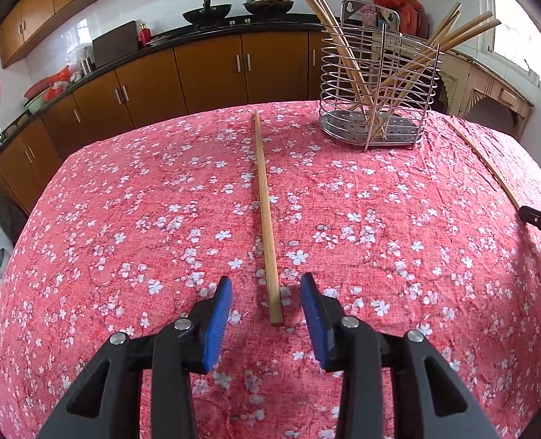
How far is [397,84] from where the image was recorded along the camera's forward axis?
0.177 m

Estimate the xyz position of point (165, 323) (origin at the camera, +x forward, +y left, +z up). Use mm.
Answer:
(110, 61, -60)

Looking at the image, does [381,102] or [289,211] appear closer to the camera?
[289,211]

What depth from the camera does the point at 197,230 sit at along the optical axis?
154mm

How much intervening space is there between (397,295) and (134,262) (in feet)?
0.580

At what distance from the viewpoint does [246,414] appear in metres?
0.078

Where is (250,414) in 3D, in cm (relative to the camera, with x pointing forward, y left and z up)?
(7.8, 0.9, -9.5)

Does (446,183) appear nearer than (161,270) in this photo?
No

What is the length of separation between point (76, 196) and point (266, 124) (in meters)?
0.253

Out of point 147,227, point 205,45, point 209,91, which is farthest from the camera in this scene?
point 209,91

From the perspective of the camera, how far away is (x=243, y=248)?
143mm

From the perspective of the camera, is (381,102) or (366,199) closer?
(366,199)

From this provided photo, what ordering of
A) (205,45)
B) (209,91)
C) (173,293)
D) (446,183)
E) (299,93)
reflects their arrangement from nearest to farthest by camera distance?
(173,293) < (446,183) < (205,45) < (209,91) < (299,93)

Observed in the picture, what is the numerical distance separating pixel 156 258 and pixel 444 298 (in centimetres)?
19.8

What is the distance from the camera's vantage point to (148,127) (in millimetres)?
289

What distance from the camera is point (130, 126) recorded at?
44.47 inches

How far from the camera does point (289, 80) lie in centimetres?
113.0

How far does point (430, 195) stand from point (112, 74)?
1489 millimetres

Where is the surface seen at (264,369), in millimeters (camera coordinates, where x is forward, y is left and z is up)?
(95, 3, -76)

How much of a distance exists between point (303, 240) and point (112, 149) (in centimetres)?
29.8

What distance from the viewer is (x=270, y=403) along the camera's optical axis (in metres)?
0.082

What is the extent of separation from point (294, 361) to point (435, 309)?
9.4 cm

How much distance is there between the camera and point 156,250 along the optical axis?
0.144m
